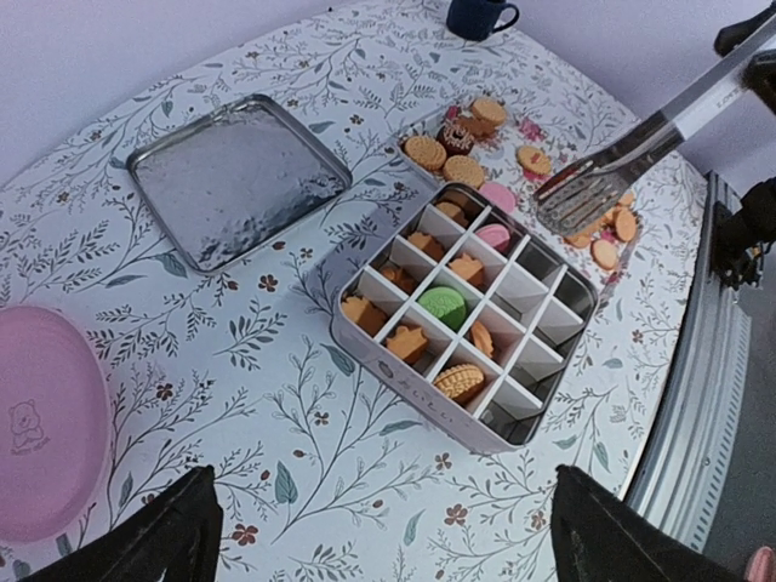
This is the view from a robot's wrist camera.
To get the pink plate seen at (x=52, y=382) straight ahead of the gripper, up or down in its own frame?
down

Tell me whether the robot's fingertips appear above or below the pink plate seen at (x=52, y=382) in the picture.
below

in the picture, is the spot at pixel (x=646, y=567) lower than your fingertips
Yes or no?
yes

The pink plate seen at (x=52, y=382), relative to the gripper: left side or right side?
left

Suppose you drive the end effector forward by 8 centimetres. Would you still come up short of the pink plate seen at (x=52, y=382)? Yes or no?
yes

